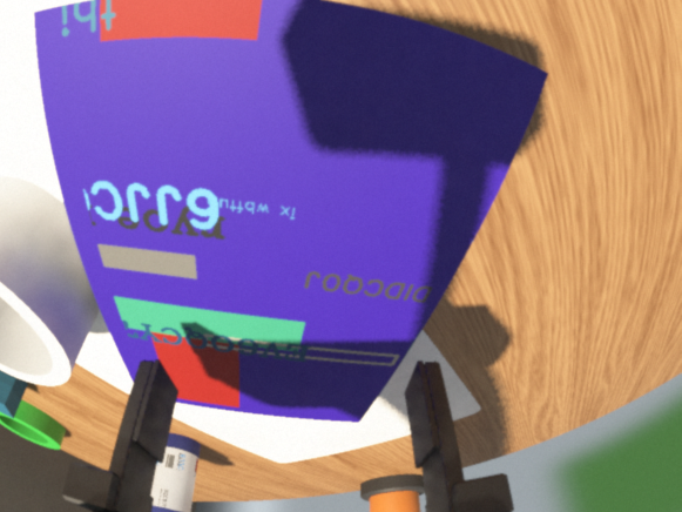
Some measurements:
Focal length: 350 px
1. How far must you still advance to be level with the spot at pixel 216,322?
around 2cm
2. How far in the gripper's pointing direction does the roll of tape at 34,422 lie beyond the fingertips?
around 4cm
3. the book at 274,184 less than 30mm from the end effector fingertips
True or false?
false
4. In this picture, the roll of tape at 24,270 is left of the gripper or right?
left
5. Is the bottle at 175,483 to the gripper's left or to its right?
left
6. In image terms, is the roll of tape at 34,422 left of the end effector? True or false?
true
